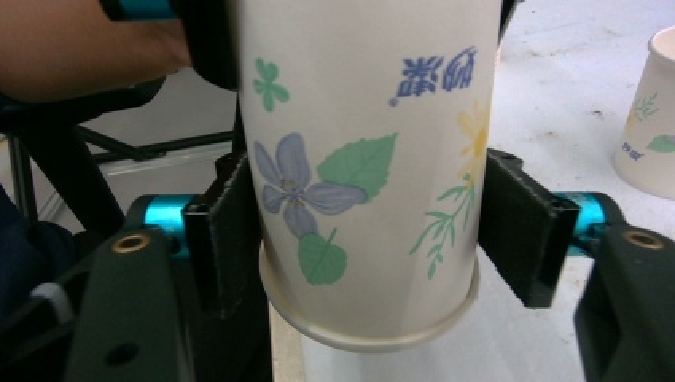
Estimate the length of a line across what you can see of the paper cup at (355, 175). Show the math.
Real size ≈ 5.4 cm
Endpoints: (253, 175), (483, 175)
Size in pixels = 483 - 253 = 230 px
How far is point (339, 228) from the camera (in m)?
0.076
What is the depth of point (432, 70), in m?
0.062
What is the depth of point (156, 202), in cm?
8.2
